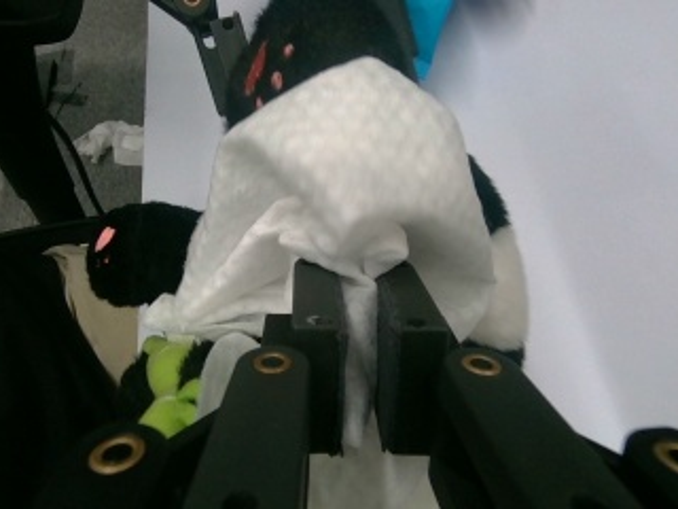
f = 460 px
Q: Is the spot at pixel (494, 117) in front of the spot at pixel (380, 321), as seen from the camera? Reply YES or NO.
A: NO
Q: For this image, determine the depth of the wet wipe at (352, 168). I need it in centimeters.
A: about 9.0 centimeters
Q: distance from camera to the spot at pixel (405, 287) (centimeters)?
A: about 9.0 centimeters
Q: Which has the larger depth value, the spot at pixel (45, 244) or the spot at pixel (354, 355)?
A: the spot at pixel (45, 244)
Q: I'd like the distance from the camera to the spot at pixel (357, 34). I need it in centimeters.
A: about 10.4 centimeters
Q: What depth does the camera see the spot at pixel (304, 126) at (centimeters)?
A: about 9.2 centimeters
